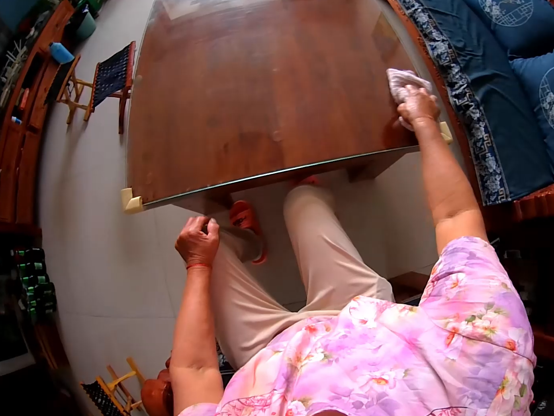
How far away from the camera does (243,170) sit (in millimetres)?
497

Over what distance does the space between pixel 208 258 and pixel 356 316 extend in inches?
11.44

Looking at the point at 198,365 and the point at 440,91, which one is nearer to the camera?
the point at 198,365

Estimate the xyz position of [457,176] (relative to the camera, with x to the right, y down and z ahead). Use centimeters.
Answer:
(28.3, -4.8, 30.8)

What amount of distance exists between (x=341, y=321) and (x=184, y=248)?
1.040 ft

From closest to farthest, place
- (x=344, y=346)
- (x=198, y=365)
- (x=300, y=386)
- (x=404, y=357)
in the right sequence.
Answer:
(x=404, y=357)
(x=300, y=386)
(x=344, y=346)
(x=198, y=365)

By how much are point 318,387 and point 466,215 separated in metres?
0.304

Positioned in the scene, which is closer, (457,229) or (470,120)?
(457,229)

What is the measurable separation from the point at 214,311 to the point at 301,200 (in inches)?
11.72

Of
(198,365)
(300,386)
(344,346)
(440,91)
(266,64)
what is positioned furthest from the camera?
(440,91)

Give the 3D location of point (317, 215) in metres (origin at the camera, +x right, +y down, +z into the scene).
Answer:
(0.082, 0.015, 0.486)

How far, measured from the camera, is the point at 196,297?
0.399 metres

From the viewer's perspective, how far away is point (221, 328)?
1.525 feet

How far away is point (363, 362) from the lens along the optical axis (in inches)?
8.91

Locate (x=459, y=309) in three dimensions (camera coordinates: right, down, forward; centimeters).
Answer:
(17.9, 10.7, 18.0)

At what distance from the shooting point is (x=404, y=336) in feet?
0.757

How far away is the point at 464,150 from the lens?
2.445 feet

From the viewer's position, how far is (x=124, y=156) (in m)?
0.512

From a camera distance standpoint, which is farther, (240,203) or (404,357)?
(240,203)

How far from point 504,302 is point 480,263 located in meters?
0.071

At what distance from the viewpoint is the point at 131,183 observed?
0.509m

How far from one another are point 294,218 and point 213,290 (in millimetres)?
230

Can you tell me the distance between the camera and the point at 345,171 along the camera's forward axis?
39.51 inches
